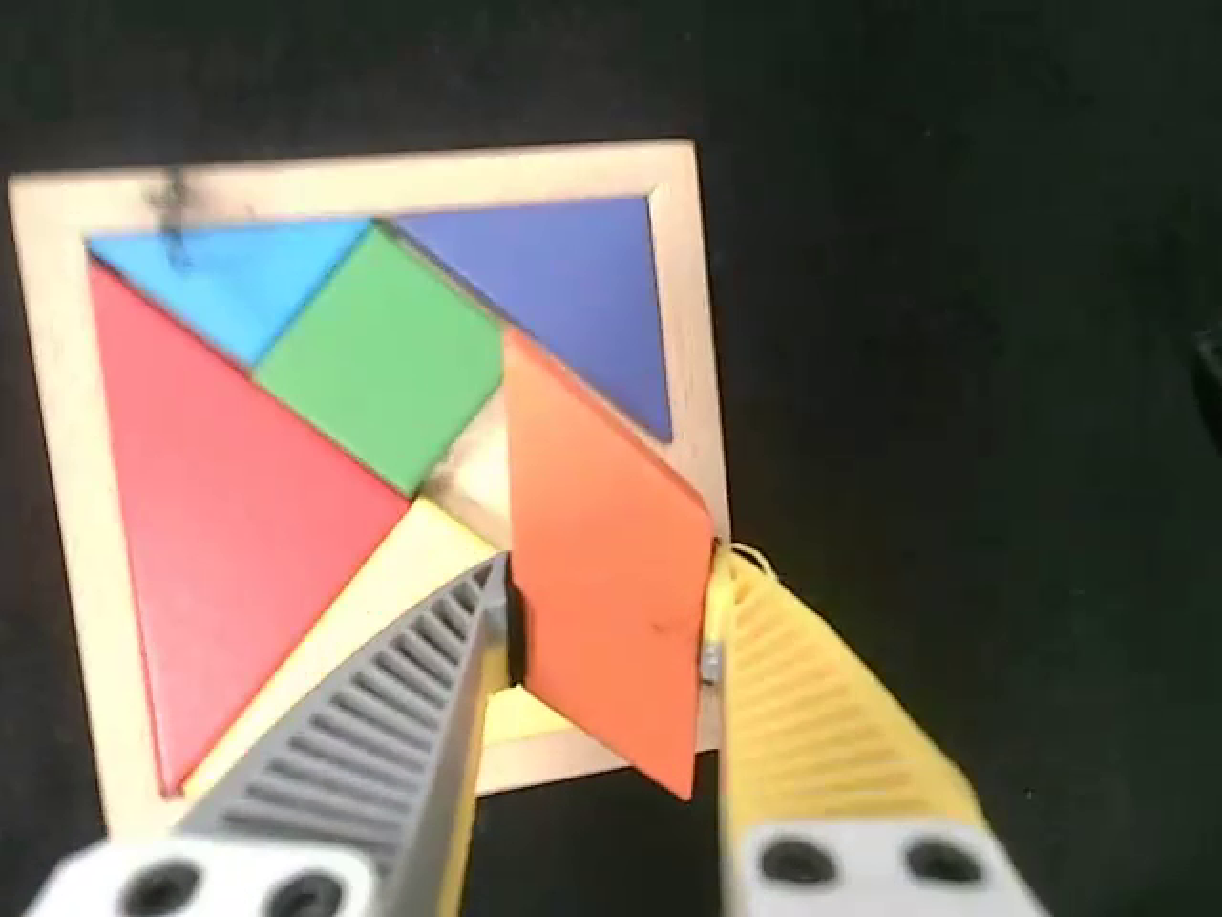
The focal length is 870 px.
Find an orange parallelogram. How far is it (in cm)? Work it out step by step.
Pixel: (602, 499)
Edges: (510, 568), (712, 559)
Span in pixels = √((712 - 510)² + (568 - 559)²) = 202 px
Actual span ≈ 2.9 cm
Depth = focal length · actual span / span in pixels = 870 · 2.9 / 202 = 12.5 cm
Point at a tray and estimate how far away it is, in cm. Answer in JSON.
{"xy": [384, 178], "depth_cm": 16.3}
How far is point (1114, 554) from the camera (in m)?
0.20
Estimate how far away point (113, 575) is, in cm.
16.1
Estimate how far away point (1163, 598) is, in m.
0.20
